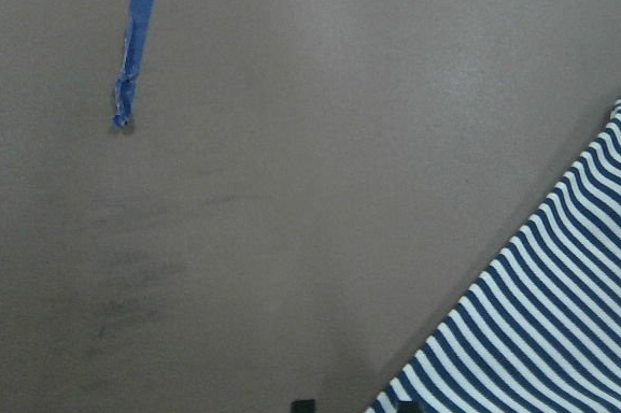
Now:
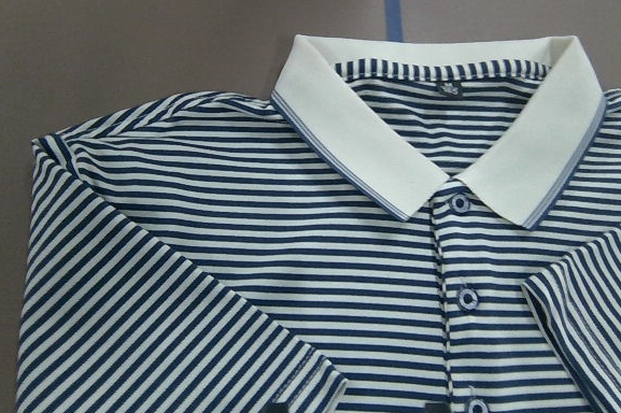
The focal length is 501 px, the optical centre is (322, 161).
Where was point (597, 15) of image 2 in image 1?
out of view
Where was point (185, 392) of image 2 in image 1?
out of view
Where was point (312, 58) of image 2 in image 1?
out of view
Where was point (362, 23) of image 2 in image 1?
out of view
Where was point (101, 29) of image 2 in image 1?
out of view
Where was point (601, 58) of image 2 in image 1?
out of view
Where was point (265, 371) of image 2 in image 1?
out of view
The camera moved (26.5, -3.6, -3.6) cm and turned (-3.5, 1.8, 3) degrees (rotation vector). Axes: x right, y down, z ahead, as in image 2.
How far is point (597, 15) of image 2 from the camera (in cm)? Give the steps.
Same point in image 1: out of view, so can't triangulate
Depth by eye: about 34.7 cm
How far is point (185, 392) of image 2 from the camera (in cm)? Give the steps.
Same point in image 1: out of view, so can't triangulate
Depth by eye: about 22.5 cm
